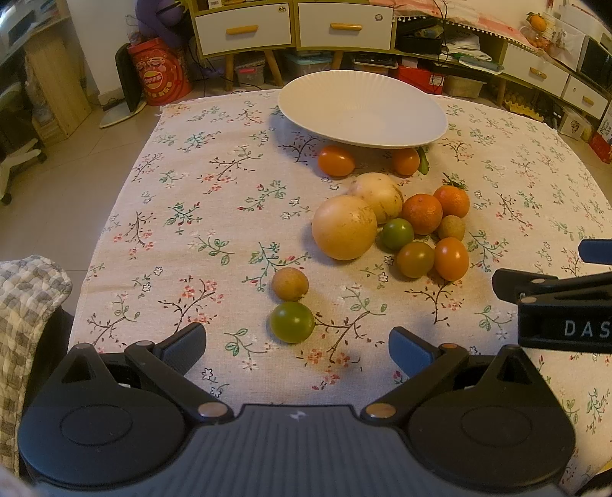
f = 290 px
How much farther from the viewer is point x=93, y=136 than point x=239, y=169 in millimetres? 750 millimetres
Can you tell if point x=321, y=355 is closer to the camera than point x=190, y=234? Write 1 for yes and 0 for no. 1
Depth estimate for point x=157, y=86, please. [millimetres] 991 millimetres
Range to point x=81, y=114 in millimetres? 1145 millimetres
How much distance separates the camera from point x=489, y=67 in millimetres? 781 millimetres
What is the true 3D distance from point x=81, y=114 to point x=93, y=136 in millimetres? 379 millimetres
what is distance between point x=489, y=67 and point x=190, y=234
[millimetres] 1324 millimetres
